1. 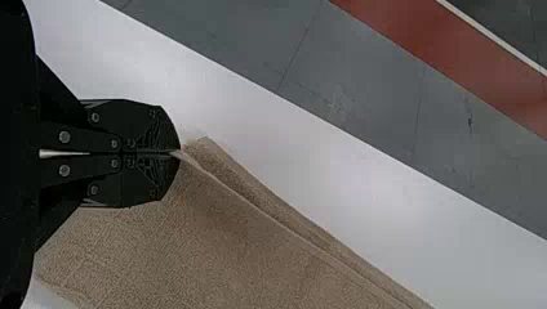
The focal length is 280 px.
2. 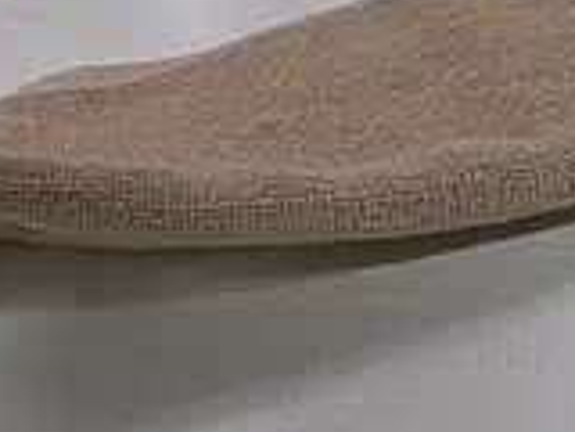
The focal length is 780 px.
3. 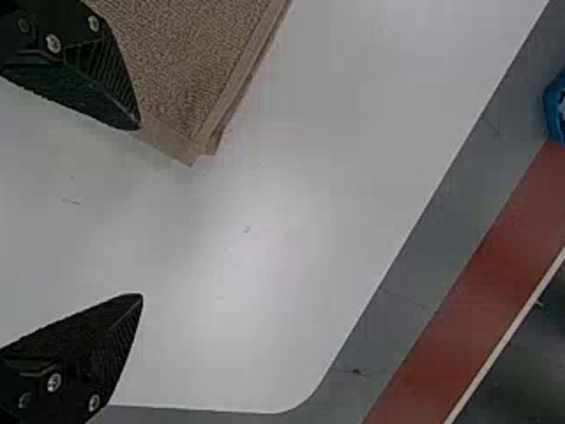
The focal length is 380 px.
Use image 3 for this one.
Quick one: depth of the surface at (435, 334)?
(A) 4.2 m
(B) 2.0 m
(B)
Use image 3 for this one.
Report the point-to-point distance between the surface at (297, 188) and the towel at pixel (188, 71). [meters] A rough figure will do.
0.1 m.
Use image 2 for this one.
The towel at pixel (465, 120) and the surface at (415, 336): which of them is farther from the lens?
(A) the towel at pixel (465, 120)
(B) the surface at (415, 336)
(A)
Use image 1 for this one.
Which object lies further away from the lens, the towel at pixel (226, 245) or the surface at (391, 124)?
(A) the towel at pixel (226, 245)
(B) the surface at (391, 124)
(B)
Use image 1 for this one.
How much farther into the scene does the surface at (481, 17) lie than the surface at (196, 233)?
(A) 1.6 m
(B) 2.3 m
(B)
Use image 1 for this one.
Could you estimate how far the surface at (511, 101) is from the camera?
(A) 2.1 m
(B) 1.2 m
(A)
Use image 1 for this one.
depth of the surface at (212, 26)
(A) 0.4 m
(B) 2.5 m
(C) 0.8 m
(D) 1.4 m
(D)
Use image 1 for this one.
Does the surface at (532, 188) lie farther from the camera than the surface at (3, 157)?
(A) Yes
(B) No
(A)
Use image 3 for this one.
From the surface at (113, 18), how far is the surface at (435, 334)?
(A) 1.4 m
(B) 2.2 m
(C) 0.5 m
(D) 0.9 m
(B)
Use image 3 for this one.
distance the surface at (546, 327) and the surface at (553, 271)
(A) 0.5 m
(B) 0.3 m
(A)
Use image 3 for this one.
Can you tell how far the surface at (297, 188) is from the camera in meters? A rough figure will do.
0.3 m.
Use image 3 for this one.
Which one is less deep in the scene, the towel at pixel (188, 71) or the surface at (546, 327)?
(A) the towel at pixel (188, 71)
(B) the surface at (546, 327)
(A)
